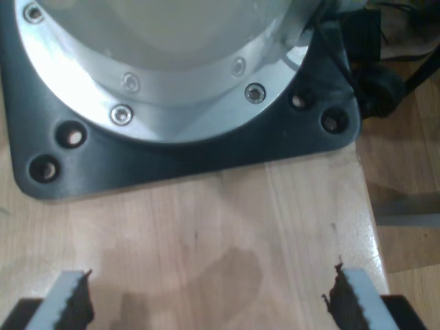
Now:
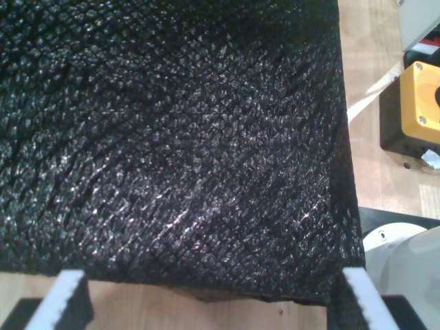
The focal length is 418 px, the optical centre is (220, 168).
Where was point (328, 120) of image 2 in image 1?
out of view
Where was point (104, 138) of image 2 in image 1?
out of view
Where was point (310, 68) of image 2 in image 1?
out of view
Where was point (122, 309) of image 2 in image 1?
out of view
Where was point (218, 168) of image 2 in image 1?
out of view
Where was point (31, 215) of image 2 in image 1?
out of view
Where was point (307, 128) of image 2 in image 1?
out of view
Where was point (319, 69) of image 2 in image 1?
out of view
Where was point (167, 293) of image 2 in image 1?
out of view
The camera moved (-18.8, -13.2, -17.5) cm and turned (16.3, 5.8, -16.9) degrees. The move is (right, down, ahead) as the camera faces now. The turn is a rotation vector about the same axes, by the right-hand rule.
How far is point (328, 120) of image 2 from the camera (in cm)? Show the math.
In image 1: out of view, so can't triangulate
Depth by eye: about 30.9 cm
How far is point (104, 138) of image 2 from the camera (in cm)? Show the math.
In image 1: out of view, so can't triangulate
Depth by eye: about 25.2 cm
